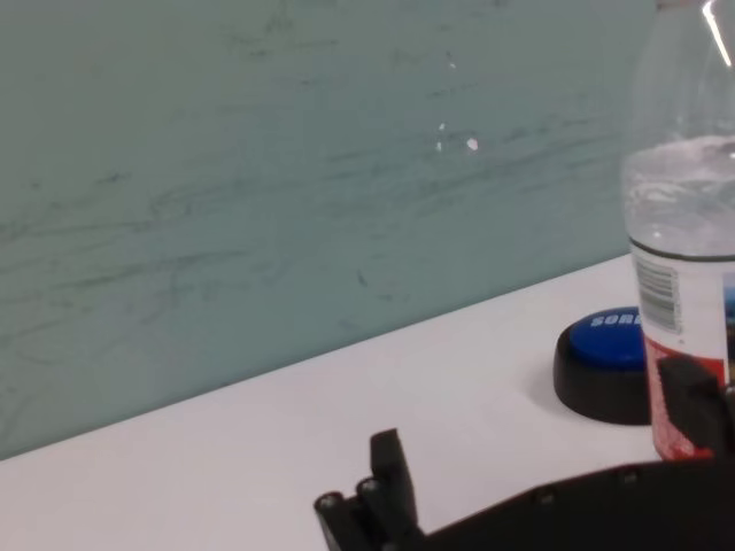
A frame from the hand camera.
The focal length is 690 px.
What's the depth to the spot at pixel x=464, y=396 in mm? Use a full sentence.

The estimated depth of the spot at pixel x=464, y=396 from the camera is 418 mm.

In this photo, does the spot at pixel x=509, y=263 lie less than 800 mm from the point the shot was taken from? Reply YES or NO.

YES.

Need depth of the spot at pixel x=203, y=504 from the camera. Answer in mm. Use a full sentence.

Measured from the camera, the spot at pixel x=203, y=504 is 372 mm away.

